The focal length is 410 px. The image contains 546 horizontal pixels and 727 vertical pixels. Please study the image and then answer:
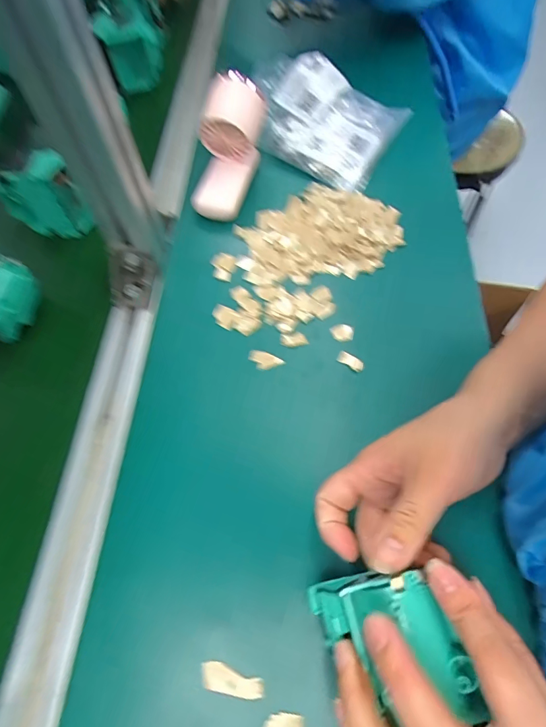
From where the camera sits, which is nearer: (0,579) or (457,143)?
(0,579)

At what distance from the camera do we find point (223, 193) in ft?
1.398

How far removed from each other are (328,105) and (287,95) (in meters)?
0.046

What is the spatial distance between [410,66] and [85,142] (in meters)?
0.568

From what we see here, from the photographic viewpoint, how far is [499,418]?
0.245 meters

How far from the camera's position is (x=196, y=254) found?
0.407m

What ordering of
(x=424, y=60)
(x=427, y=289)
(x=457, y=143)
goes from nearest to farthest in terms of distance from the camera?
(x=427, y=289), (x=424, y=60), (x=457, y=143)

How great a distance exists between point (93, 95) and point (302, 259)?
208 millimetres

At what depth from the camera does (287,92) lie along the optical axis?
0.451m

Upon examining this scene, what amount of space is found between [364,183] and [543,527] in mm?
361

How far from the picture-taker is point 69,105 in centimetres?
26.5

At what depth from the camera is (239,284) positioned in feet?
1.291

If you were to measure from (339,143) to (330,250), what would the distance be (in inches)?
5.57

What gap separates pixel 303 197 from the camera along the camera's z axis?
0.439 metres

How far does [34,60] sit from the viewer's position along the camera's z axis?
24.3 centimetres

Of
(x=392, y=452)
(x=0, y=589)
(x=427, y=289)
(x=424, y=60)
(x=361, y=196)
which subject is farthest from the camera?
(x=424, y=60)

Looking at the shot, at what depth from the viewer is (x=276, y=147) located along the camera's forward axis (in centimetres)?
46.3

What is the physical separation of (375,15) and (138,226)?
1.582 ft

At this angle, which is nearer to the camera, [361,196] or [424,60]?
[361,196]

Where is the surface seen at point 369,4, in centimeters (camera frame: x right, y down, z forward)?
(12.7, -47.1, 54.0)

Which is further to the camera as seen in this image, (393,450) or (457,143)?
(457,143)

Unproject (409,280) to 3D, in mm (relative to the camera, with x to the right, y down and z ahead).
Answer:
(129, -79, 391)

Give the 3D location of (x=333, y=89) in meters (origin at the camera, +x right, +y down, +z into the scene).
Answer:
(0.068, -0.306, 0.459)
